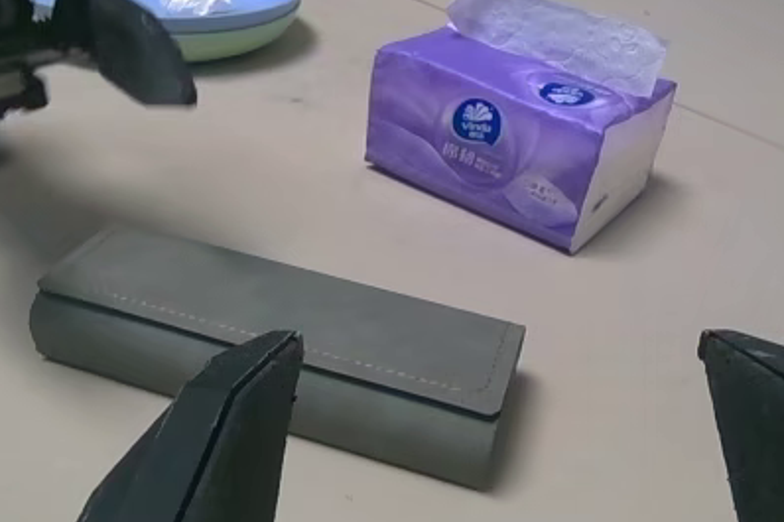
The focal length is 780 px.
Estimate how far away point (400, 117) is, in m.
0.371
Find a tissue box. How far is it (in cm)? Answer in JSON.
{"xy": [544, 150], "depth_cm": 33.5}
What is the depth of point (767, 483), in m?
0.101
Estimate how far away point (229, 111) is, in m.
0.439
